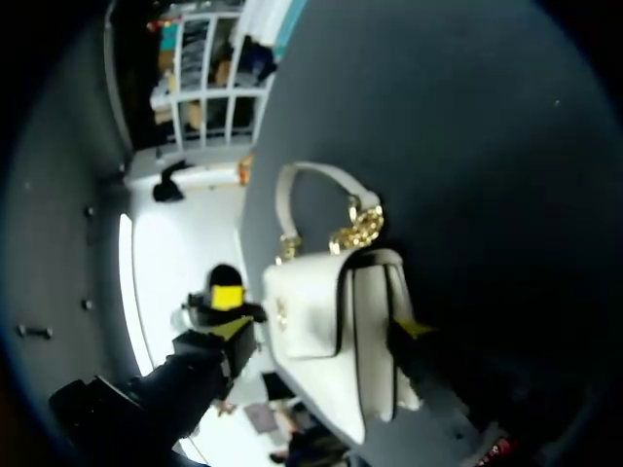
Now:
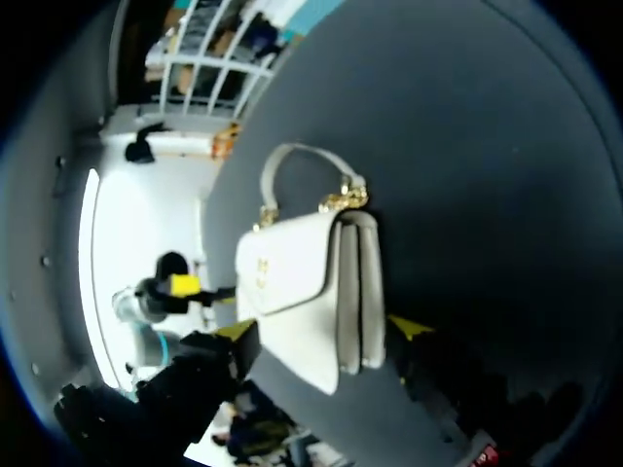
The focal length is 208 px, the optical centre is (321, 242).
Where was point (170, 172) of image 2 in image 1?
[203, 206]
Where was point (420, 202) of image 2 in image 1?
[450, 212]
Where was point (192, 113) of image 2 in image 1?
[211, 146]
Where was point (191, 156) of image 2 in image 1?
[220, 187]
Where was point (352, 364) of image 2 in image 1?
[385, 410]
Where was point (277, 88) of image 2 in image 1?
[276, 103]
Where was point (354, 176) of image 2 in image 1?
[364, 194]
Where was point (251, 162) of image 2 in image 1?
[268, 188]
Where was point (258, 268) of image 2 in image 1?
[278, 309]
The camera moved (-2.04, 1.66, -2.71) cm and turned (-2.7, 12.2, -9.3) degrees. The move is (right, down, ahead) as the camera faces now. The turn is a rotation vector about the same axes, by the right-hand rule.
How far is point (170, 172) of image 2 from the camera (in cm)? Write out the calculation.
Same point in image 1: (203, 206)
Lens distortion: too large to triangulate
Depth ≈ 229.7 cm
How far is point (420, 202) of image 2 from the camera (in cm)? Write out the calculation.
Same point in image 1: (450, 212)
Lens distortion: too large to triangulate
Depth ≈ 12.8 cm
